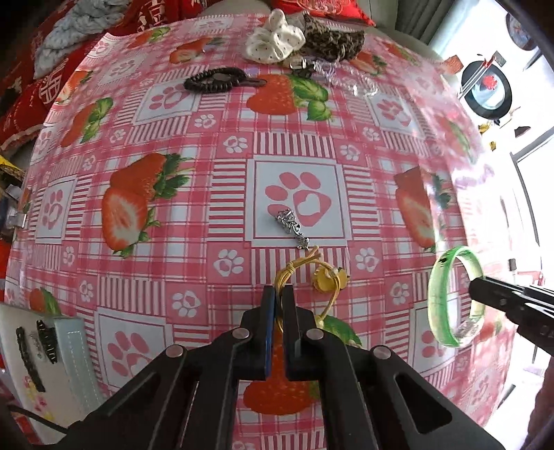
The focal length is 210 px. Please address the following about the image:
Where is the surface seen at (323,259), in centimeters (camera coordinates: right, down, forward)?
(3.0, 1.5, 14.4)

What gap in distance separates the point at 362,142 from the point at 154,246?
0.196 m

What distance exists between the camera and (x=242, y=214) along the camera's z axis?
0.145 meters

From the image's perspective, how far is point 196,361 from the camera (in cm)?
6.2

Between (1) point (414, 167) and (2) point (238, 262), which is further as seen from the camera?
(1) point (414, 167)

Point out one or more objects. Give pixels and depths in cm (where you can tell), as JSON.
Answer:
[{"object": "clear bead chain", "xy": [357, 85]}, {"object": "small silver charm", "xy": [291, 225], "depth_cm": 14.7}, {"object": "leopard scrunchie", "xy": [332, 39]}, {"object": "white tray", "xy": [74, 360]}, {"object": "yellow cord bracelet", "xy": [323, 279]}, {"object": "white bow", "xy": [275, 43]}]

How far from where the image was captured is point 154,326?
0.119m

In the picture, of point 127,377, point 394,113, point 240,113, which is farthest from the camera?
point 394,113

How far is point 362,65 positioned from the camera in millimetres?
217

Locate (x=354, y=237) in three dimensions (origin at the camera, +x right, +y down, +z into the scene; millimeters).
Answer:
(55, 1, 151)

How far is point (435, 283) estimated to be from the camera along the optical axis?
4.28 inches

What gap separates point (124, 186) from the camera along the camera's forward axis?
14.0cm

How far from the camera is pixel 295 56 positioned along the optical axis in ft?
0.617

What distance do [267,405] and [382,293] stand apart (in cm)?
11.7

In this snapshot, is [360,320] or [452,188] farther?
[452,188]

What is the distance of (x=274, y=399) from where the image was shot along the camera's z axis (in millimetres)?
117

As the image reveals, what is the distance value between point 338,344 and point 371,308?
87 millimetres

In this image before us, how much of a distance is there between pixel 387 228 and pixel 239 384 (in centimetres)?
16.0
